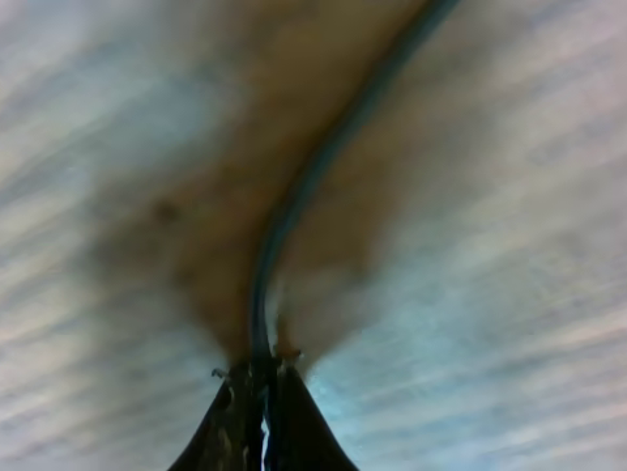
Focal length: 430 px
Let me know the depth of pixel (x=419, y=71).
Answer: About 3 inches
Depth of pixel (x=540, y=87) from the viewer?
Answer: About 3 inches
Find the distance between pixel (x=231, y=281) and pixel (x=534, y=24).
Answer: About 3 inches
Identify whichever of pixel (x=166, y=435) and pixel (x=517, y=38) lies farther from the camera.
Answer: Pixel (x=166, y=435)
